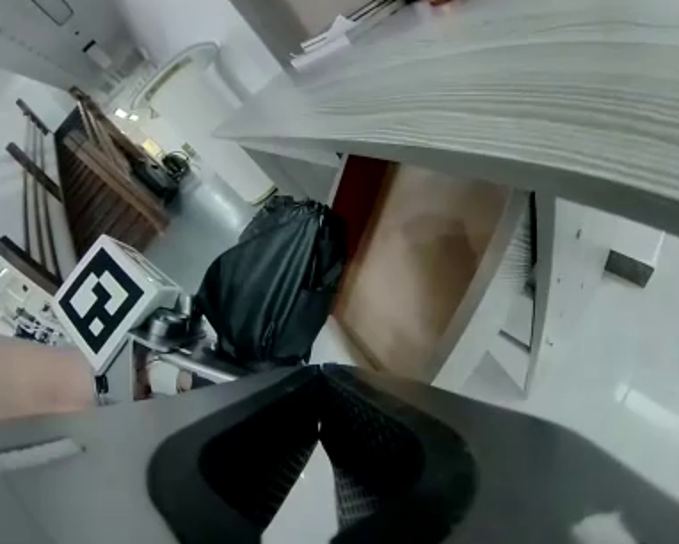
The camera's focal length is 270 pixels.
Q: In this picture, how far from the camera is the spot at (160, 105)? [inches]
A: 35.3 in or so.
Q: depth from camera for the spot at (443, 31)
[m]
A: Close to 0.155 m.
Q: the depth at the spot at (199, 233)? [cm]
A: 164.1 cm, roughly.
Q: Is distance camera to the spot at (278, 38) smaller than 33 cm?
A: no
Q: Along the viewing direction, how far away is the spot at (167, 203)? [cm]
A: Around 315.0 cm.
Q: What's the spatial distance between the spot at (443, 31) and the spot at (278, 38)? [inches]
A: Looks like 31.7 in.
